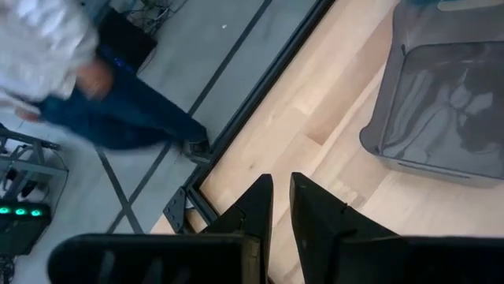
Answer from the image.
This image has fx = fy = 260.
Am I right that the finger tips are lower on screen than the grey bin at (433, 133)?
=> yes
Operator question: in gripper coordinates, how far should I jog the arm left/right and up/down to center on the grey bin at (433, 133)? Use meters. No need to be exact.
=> right 0.21 m, down 0.04 m
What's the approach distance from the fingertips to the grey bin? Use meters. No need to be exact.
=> 0.20 m
